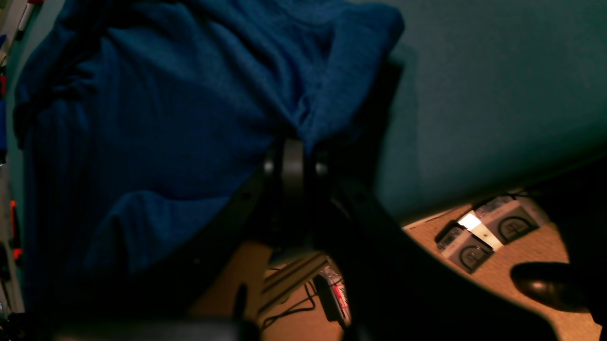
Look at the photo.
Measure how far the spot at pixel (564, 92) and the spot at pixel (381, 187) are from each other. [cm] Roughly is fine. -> 9 centimeters
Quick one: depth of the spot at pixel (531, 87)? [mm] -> 112 millimeters
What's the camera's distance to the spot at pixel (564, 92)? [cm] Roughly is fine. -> 11 centimeters
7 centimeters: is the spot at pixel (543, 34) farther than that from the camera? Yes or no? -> yes
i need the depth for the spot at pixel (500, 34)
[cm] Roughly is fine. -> 12 centimeters
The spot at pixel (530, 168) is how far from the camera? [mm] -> 114 millimeters
